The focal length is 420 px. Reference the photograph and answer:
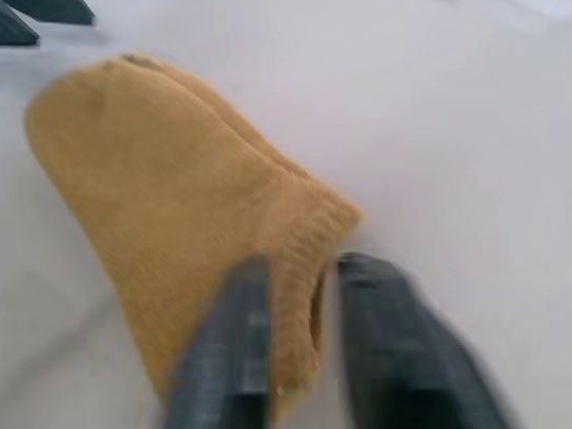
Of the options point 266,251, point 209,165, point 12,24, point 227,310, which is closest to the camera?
point 227,310

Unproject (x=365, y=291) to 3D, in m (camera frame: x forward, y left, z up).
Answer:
(0.075, -0.014, -0.014)

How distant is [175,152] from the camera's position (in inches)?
5.72

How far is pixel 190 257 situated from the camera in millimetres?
120

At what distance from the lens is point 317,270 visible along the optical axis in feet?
0.32

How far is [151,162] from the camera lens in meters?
0.14

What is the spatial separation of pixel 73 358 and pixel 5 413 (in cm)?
2.8

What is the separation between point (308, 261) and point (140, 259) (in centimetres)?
5.6

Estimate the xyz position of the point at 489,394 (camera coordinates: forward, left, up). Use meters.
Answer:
(0.064, -0.031, -0.027)

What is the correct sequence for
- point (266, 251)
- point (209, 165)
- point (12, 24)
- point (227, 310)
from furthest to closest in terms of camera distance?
1. point (12, 24)
2. point (209, 165)
3. point (266, 251)
4. point (227, 310)

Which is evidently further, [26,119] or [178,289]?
[26,119]

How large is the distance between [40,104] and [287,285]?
12.8 cm

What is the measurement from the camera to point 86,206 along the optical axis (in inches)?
5.47

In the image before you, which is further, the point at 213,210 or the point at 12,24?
the point at 12,24

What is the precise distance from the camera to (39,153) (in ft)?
0.49

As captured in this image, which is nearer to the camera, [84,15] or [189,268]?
[189,268]

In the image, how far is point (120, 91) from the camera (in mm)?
157

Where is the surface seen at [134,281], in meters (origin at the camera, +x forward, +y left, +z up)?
(0.121, 0.045, -0.020)

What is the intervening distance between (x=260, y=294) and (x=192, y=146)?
85mm

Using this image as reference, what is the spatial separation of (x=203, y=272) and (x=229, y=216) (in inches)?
0.79

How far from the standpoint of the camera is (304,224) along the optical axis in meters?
0.11

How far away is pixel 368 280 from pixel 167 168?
0.298ft

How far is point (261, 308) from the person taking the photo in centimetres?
7.1
